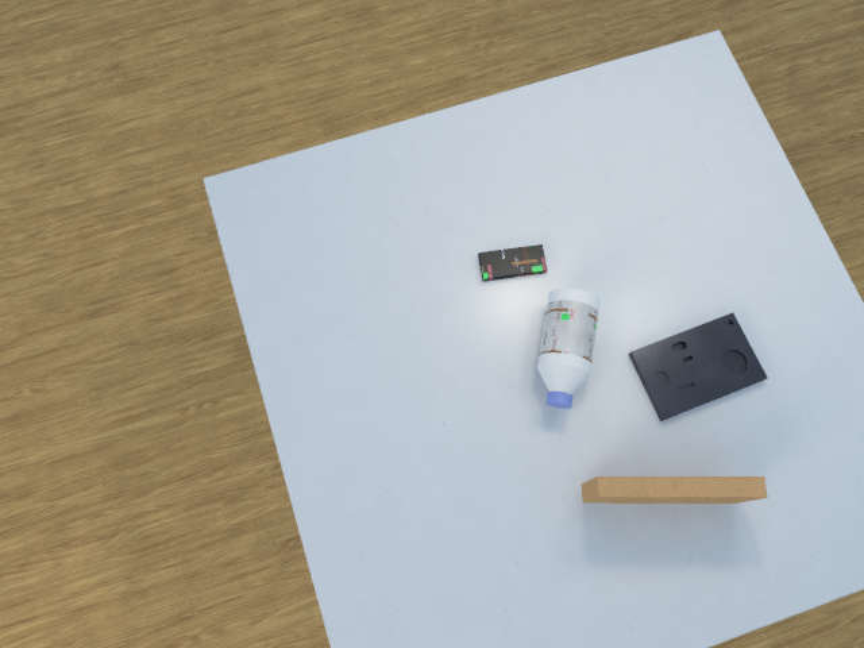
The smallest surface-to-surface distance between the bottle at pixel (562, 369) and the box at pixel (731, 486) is 8.6 centimetres.
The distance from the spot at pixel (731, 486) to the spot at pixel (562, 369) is 21.9 centimetres.
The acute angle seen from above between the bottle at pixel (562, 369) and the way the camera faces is 10 deg.
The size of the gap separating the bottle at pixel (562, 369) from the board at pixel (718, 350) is 5.1 centimetres.
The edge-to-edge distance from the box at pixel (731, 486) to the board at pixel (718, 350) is 7.5 centimetres.
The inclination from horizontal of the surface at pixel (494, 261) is 0 deg.
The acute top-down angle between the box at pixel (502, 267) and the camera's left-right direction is 8 deg.
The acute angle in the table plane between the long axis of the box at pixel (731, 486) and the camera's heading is 89 deg.
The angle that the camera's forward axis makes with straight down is 17 deg.
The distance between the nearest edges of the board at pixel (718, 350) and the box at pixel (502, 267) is 14.5 centimetres.
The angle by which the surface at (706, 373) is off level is 0 deg.
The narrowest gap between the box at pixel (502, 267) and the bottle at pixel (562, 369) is 4.0 centimetres.
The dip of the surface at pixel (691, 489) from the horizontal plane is 1 deg.
